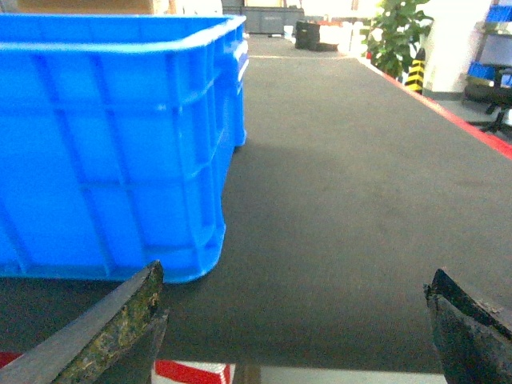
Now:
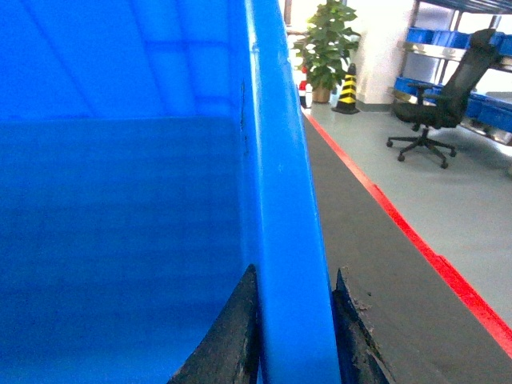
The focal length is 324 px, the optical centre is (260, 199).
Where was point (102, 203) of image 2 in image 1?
out of view
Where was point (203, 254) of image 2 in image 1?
out of view
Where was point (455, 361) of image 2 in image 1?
[480, 184]
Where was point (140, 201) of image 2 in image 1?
out of view
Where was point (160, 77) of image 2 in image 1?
out of view
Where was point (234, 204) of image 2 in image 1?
out of view
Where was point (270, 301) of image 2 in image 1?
moved
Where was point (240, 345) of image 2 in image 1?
on the gripper
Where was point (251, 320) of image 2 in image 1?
on the gripper
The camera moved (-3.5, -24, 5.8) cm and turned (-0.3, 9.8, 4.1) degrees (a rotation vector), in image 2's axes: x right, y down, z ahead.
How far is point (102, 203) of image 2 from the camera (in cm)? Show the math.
Same point in image 1: out of view, so can't triangulate
Estimated depth ≈ 25.1 cm
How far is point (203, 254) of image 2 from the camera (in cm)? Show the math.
Same point in image 1: out of view, so can't triangulate
Estimated depth ≈ 24.6 cm
